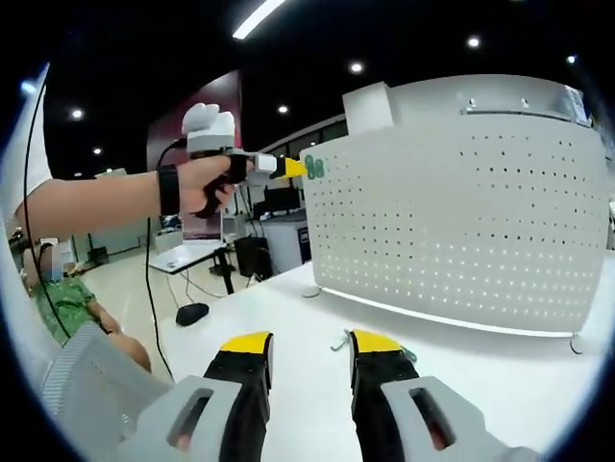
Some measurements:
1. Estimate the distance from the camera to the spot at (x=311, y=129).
3.95 m
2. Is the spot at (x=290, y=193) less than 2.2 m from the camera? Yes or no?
no
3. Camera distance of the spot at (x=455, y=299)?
0.29 m
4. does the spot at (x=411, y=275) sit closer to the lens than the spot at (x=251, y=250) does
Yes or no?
yes
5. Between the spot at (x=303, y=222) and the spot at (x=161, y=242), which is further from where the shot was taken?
the spot at (x=161, y=242)
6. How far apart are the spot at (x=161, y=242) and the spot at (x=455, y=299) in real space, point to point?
4.19 m
